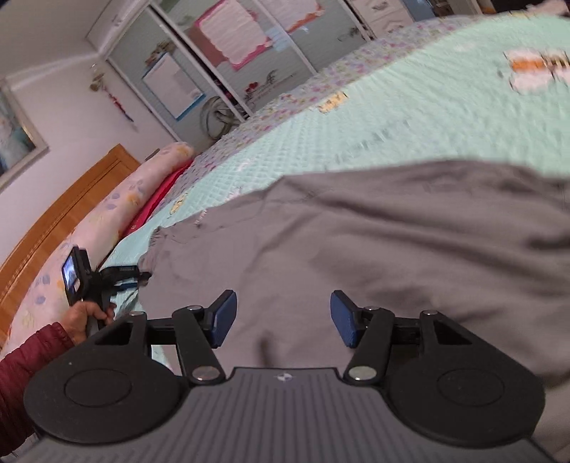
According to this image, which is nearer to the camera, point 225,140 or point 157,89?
point 225,140

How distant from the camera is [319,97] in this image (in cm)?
70.2

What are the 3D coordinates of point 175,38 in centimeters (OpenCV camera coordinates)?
(-105.0, -182.6, 179.7)

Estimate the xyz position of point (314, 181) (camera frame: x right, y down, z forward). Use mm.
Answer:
(29, -58, 286)

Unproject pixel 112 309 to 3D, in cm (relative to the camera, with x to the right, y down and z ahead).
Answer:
(-33.5, 14.4, 41.1)

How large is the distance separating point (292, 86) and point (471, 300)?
2387mm

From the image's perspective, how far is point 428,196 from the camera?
0.16 metres

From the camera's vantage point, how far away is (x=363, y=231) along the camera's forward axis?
0.18 meters

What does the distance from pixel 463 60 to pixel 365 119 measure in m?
0.23

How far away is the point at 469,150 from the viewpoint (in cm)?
17.9

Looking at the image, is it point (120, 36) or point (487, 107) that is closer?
point (487, 107)

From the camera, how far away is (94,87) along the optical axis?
1709 mm

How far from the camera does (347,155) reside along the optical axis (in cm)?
31.2

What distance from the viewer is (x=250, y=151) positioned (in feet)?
2.17

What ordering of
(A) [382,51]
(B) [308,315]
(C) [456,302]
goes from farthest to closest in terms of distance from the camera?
(A) [382,51]
(B) [308,315]
(C) [456,302]

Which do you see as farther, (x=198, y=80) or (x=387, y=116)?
(x=198, y=80)

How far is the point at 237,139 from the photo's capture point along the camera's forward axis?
1.06m

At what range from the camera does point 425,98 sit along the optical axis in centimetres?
29.0

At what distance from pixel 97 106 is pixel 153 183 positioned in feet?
4.39

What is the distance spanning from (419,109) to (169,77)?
2.62 m

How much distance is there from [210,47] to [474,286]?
8.456ft

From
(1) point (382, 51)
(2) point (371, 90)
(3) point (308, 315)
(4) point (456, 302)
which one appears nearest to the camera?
(4) point (456, 302)

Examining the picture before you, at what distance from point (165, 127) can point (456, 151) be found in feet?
9.48
